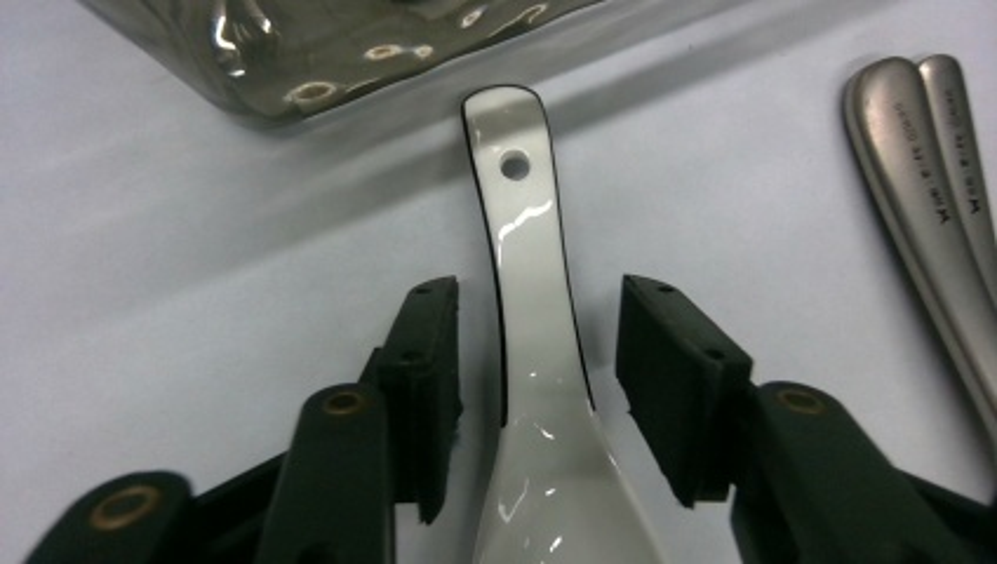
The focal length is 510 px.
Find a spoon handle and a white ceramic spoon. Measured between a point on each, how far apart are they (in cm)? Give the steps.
Spoon handle: at (887, 113), depth ≈ 11.6 cm
White ceramic spoon: at (563, 513), depth ≈ 10.4 cm
Gap in the image plane ≈ 11.5 cm
Depth gap = 11.6 - 10.4 = 1.2 cm
Straight-line distance = √(gap in the image plane² + depth gap²) = √(11.5² + 1.2²) = 11.6 cm
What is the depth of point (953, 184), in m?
0.12
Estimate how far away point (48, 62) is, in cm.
10.1
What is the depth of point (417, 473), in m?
0.07
